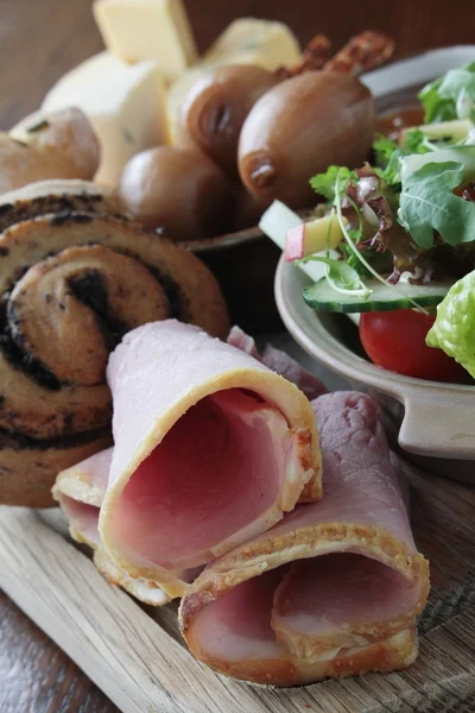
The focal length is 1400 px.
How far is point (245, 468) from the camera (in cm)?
36.2
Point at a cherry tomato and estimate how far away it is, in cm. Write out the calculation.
Position in the image: (406, 345)
Edges: (361, 317), (461, 379)
Size in the image = √((461 − 361)² + (379 − 317)²) = 118 px
Actual size ≈ 3.2 cm
Depth = focal length × actual size ÷ size in the image = 1400 × 3.2 ÷ 118 = 38.0 cm
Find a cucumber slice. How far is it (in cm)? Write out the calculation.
Position in the image: (377, 297)
Edges: (305, 300), (447, 292)
Size in the image = √((447 − 305)² + (300 − 292)²) = 142 px
Actual size ≈ 3.8 cm
Depth = focal length × actual size ÷ size in the image = 1400 × 3.8 ÷ 142 = 37.5 cm
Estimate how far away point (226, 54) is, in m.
0.678
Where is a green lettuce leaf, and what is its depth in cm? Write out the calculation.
Position in the image: (330, 181)
Edges: (314, 189), (354, 171)
Size in the image = √((354 − 314)² + (189 − 171)²) = 44 px
Actual size ≈ 1.3 cm
Depth = focal length × actual size ÷ size in the image = 1400 × 1.3 ÷ 44 = 41.4 cm
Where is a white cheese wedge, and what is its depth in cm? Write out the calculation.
Position in the image: (115, 107)
Edges: (86, 61), (143, 150)
Size in the image = √((143 − 86)² + (150 − 61)²) = 106 px
Actual size ≈ 4.5 cm
Depth = focal length × actual size ÷ size in the image = 1400 × 4.5 ÷ 106 = 59.4 cm
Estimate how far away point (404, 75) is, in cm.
58.0
